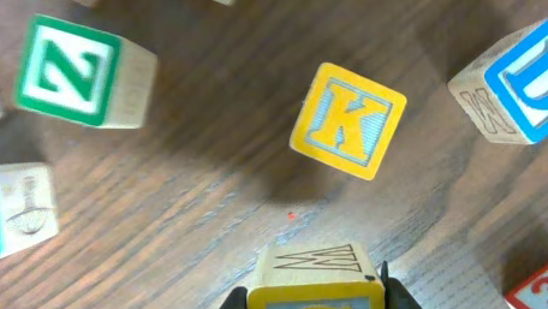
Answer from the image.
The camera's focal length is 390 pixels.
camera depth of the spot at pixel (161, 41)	15.8 centimetres
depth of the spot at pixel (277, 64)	15.6 centimetres
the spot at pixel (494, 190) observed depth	15.2 centimetres
